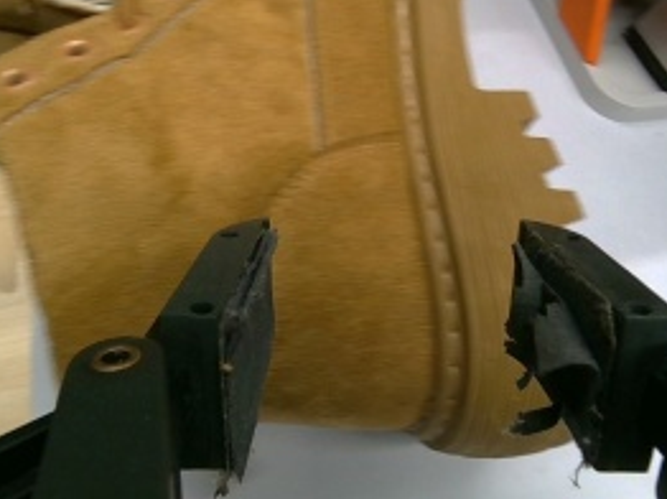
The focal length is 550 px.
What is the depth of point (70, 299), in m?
0.10
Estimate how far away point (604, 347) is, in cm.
7.5
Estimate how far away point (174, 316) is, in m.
0.07
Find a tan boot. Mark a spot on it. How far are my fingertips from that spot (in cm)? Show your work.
Where the fingertips would meet: pixel (395, 273), depth ≈ 11.4 cm
Tan boot: pixel (263, 92), depth ≈ 13.2 cm
Ahead = object depth − fingertip depth = 13.2 − 11.4 = 1.8 cm
Right of the fingertips ≈ -3.0 cm
Down from the fingertips ≈ -4.2 cm
Straight-line distance = √(ahead² + right² + down²) = √(1.8² + (-3.0)² + (-4.2)²) = 5.5 cm
